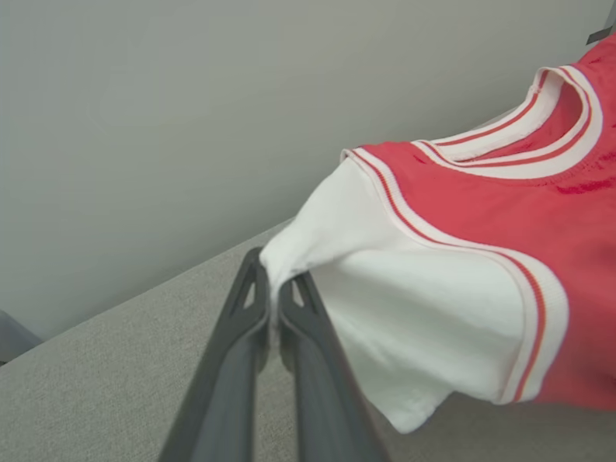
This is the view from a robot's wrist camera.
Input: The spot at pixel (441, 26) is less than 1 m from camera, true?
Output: Yes
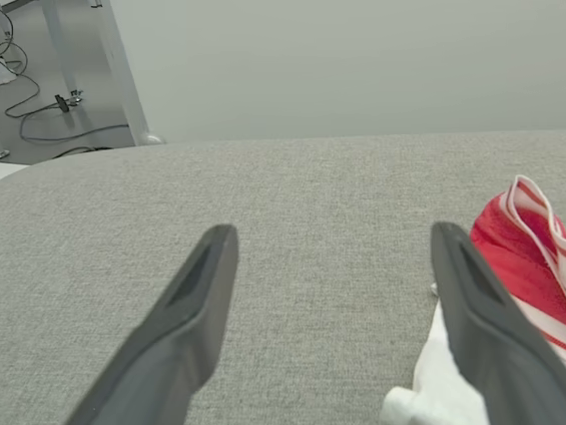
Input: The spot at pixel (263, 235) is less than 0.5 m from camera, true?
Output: Yes
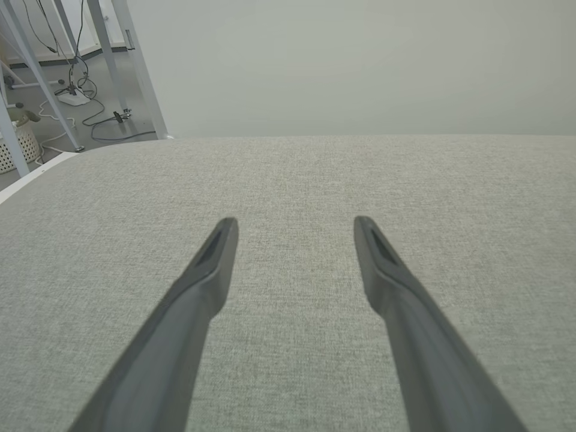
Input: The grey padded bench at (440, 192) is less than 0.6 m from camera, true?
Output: Yes
